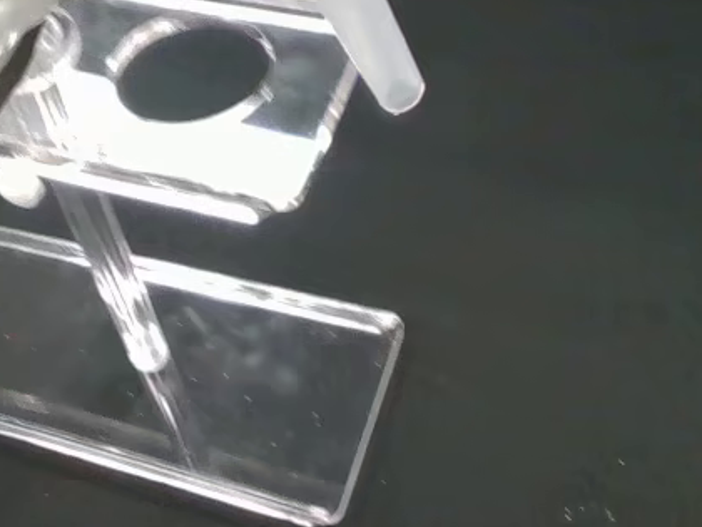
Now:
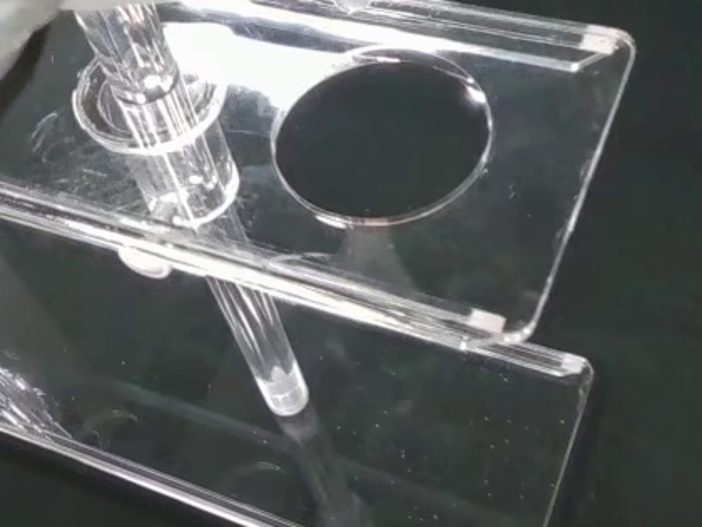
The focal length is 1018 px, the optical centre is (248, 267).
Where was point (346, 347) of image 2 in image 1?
[200, 314]
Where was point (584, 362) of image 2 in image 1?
[396, 318]
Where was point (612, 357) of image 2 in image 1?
[419, 313]
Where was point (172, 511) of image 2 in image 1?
[46, 457]
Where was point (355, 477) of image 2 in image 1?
[206, 419]
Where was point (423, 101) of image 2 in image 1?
[230, 52]
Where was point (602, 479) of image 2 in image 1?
[410, 408]
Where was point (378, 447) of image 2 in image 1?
[226, 394]
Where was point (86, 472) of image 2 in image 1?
out of view
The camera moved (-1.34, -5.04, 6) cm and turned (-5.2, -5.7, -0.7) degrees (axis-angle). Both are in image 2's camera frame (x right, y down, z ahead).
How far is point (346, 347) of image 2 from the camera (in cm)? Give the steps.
Same point in image 1: (200, 314)
Lens distortion: small
With the camera's turn undone = (200, 314) rotated by (5.2, 5.7, 0.7) degrees = (301, 222)
Parallax in y = 222 - 347 = -125 px
Pixels from centre = 222 - 267 = -45 px
Depth = (focal length · move down - pixels from centre · move ahead) / parallax = (1018 · (-5.04) - (-45) · 6) / (-125) = (-5130.72 - (-270)) / (-125) = -4860.72 / (-125) = 38.9 cm
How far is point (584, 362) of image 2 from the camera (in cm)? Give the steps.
Same point in image 1: (396, 318)
Lens distortion: small
With the camera's turn undone = (396, 318) rotated by (5.2, 5.7, 0.7) degrees = (501, 228)
Parallax in y = 228 - 362 = -134 px
Pixels from centre = 228 - 267 = -39 px
Depth = (focal length · move down - pixels from centre · move ahead) / parallax = (1018 · (-5.04) - (-39) · 6) / (-134) = (-5130.72 - (-234)) / (-134) = -4896.72 / (-134) = 36.5 cm
